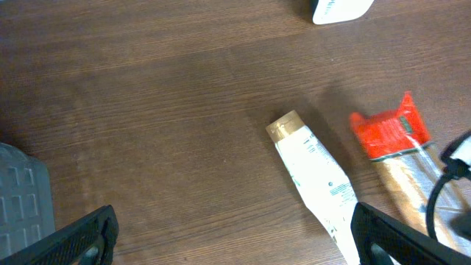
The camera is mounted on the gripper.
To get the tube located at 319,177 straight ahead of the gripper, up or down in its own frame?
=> down
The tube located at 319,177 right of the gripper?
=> yes
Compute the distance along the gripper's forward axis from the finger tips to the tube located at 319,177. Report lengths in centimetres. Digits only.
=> 17.9
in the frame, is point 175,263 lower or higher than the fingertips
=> lower
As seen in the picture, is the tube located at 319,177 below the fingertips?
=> no
